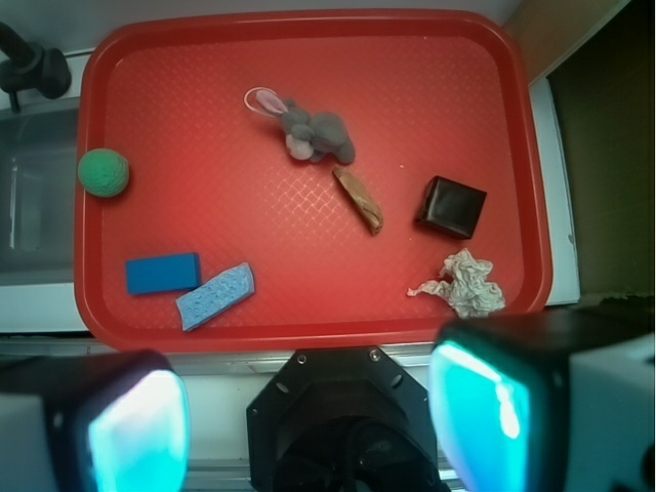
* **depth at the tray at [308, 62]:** 308 mm
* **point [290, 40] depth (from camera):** 310 mm
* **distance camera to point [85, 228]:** 283 mm
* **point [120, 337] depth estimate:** 272 mm
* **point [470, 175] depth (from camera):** 299 mm
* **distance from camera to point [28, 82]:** 287 mm
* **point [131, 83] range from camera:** 305 mm
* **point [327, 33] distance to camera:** 308 mm
